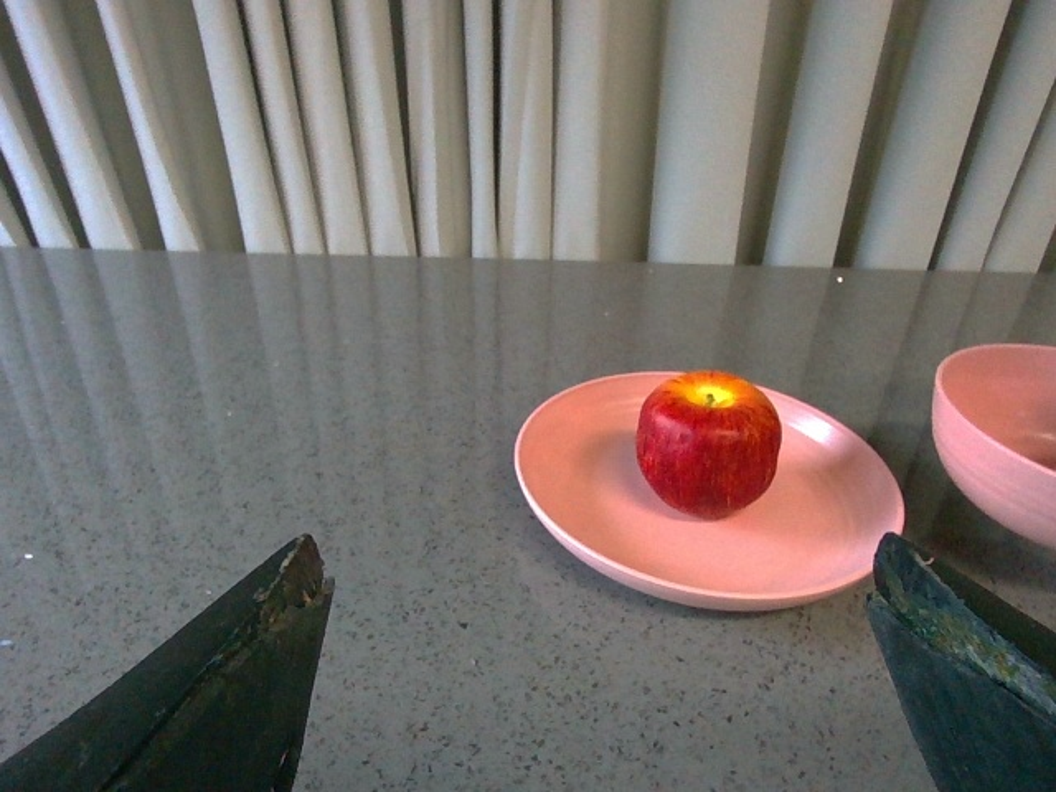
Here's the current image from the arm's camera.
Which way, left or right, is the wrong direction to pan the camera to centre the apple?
Left
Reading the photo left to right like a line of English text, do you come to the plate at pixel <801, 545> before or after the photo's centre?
After
